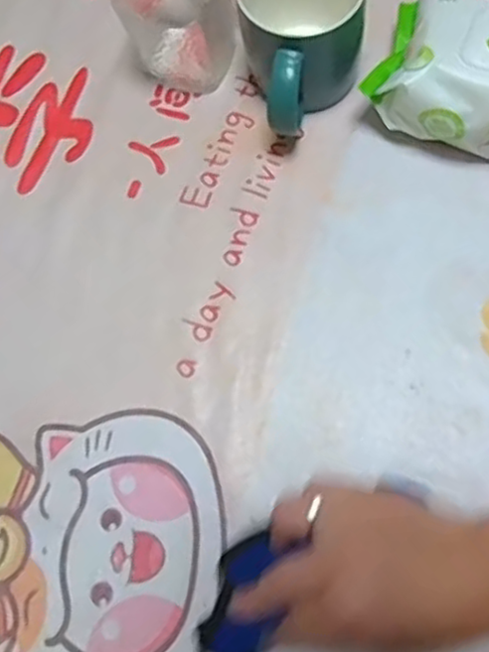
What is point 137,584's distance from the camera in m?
0.41

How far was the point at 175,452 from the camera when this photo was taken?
0.43 meters

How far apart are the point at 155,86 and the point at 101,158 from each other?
0.07 meters

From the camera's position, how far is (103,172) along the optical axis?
494 millimetres

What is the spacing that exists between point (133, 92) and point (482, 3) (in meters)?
0.26

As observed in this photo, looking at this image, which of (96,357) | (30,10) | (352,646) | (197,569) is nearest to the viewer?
(352,646)

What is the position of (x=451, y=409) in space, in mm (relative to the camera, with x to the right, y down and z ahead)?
(127, 50, 418)

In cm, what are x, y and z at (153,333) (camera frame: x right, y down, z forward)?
(-5.8, 0.4, 45.4)

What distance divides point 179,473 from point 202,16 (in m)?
0.32

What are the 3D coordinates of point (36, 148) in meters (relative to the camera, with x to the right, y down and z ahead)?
(-0.151, -0.131, 0.507)

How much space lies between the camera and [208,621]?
399 millimetres

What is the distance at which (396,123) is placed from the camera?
1.476 feet

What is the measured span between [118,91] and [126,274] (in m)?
0.15

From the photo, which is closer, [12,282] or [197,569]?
[197,569]

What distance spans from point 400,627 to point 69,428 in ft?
0.75

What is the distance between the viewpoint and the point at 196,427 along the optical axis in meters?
0.44

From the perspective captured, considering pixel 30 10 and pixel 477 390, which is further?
pixel 30 10

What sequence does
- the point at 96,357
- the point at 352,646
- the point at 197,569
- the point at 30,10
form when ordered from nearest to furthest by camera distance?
the point at 352,646
the point at 197,569
the point at 96,357
the point at 30,10

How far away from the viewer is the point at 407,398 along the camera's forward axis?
0.42 metres

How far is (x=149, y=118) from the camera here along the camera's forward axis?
50.2 cm

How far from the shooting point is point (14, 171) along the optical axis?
19.87 inches

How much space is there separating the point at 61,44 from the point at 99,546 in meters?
0.37

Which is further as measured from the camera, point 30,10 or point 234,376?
point 30,10
